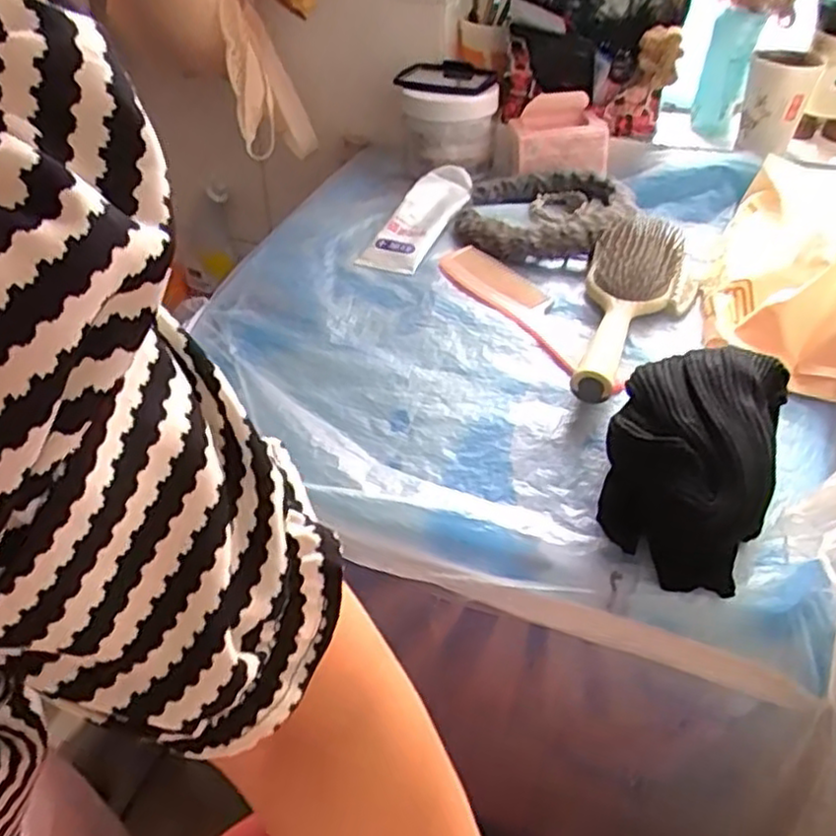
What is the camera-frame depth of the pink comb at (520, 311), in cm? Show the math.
Edge pixels: (440, 258), (574, 365)
Actual span across the line of sight ≈ 13.9 cm
Apparent span = √((574 − 440)² + (365 − 258)²) = 171 px
Focal length ≈ 730 px
Depth = focal length × actual span ÷ apparent span = 730 × 13.9 ÷ 171 = 59.3 cm
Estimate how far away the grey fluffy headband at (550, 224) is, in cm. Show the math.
Edge pixels: (455, 223), (637, 209)
Actual span across the line of sight ≈ 17.2 cm
Apparent span = √((637 − 455)² + (223 − 209)²) = 183 px
Depth = focal length × actual span ÷ apparent span = 730 × 17.2 ÷ 183 = 68.6 cm
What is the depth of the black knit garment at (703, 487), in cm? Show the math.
Edge pixels: (723, 346), (722, 598)
Actual span across the line of sight ≈ 15.7 cm
Apparent span = √((723 − 722)² + (598 − 346)²) = 252 px
Depth = focal length × actual span ÷ apparent span = 730 × 15.7 ÷ 252 = 45.5 cm
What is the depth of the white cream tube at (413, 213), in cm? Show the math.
Edge pixels: (461, 167), (382, 270)
Actual span across the line of sight ≈ 12.4 cm
Apparent span = √((461 − 382)² + (270 − 167)²) = 130 px
Depth = focal length × actual span ÷ apparent span = 730 × 12.4 ÷ 130 = 69.6 cm
